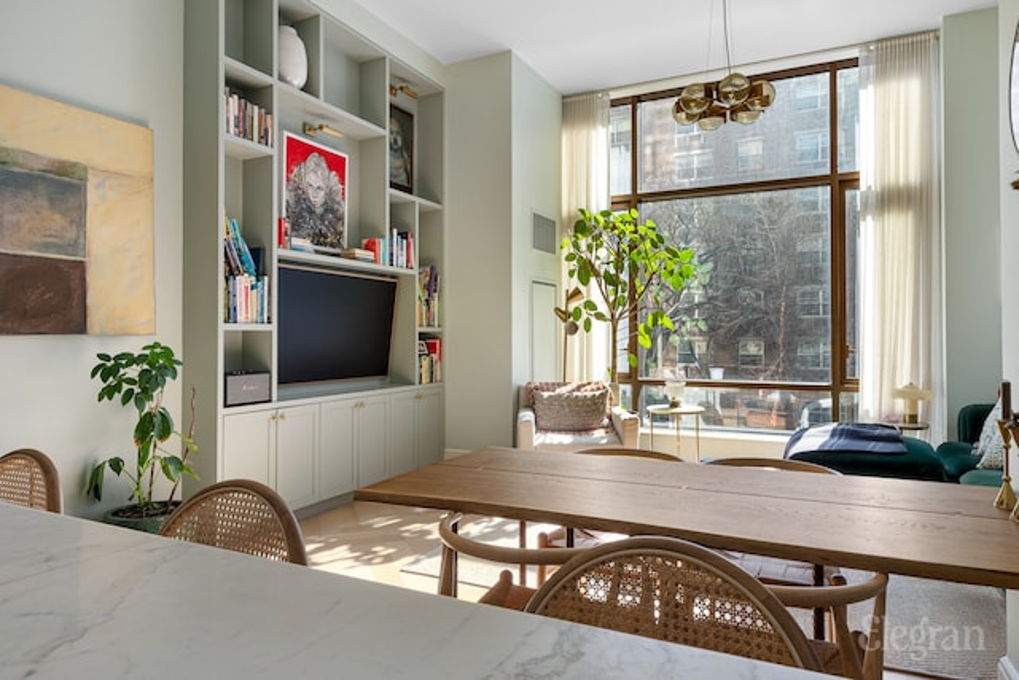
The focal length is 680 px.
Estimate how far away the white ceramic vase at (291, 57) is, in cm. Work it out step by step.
Endpoints: (292, 27), (293, 87)
Actual size ≈ 36.8 cm
Size in pixels = √((293 − 292)² + (87 − 27)²) = 60 px
Distance = focal length × actual size ÷ size in pixels = 680 × 36.8 ÷ 60 = 417.1 cm
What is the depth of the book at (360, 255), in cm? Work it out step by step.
Endpoints: (340, 252), (375, 258)
Actual size ≈ 24.8 cm
Size in pixels = √((375 − 340)² + (258 − 252)²) = 36 px
Distance = focal length × actual size ÷ size in pixels = 680 × 24.8 ÷ 36 = 468.4 cm
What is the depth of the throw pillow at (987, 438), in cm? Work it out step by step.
Endpoints: (997, 401), (1000, 469)
Actual size ≈ 36.1 cm
Size in pixels = √((1000 − 997)² + (469 − 401)²) = 68 px
Distance = focal length × actual size ÷ size in pixels = 680 × 36.1 ÷ 68 = 361.0 cm
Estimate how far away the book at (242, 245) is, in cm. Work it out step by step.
Endpoints: (228, 218), (254, 276)
Actual size ≈ 35.7 cm
Size in pixels = √((254 − 228)² + (276 − 218)²) = 64 px
Distance = focal length × actual size ÷ size in pixels = 680 × 35.7 ÷ 64 = 379.3 cm
